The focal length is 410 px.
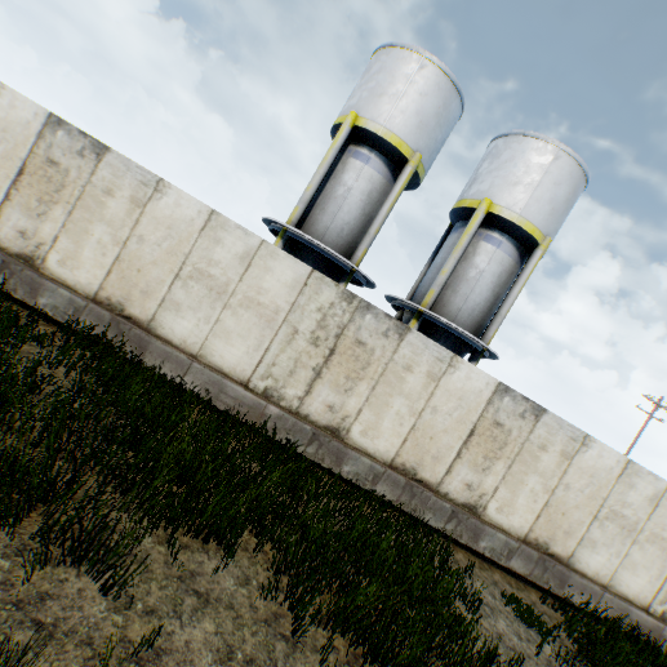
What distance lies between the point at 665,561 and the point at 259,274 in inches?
463

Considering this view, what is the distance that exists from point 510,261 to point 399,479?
1013 centimetres

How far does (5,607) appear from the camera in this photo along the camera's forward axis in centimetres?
303

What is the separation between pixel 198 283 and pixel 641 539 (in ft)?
39.0

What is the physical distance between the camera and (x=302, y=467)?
7.92m

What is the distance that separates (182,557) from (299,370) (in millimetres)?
4944

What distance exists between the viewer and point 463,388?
9.26m

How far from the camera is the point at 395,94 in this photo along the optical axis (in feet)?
47.4

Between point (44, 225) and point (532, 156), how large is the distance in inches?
598

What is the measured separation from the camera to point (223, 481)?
5.88 m

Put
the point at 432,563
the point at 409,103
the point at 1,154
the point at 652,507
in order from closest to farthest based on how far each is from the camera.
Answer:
the point at 432,563 → the point at 1,154 → the point at 652,507 → the point at 409,103

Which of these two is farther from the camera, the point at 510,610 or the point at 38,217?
the point at 38,217

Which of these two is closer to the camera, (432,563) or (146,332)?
(432,563)

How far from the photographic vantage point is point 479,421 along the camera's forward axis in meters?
9.32

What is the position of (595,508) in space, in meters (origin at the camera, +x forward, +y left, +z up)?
(9.59, -6.18, -4.14)

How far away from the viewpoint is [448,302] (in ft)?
50.9

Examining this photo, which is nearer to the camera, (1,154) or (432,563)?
(432,563)

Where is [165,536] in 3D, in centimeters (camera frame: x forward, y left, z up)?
(463, 188, -228)

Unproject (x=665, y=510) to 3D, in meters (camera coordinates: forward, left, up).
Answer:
(9.69, -7.92, -4.22)

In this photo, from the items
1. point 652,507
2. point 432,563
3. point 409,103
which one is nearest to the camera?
point 432,563

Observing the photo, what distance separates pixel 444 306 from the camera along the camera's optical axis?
15.5 metres

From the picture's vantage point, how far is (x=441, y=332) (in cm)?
1552

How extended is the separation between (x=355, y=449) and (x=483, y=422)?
2975 mm
